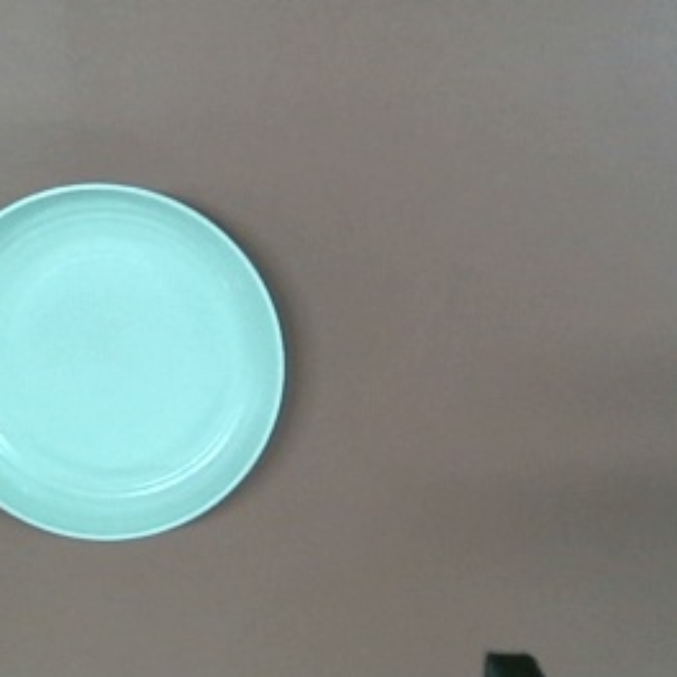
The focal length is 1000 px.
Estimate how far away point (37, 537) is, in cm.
58.5
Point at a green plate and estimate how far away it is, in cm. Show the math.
Pixel: (101, 360)
Opposite edges: (102, 185), (102, 539)
Size in pixels = 539 - 185 = 354 px
Physical size ≈ 19.9 cm
Distance = focal length · physical size / size in pixels = 1000 · 19.9 / 354 = 56.2 cm
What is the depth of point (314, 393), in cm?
56.8
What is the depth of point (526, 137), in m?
0.543
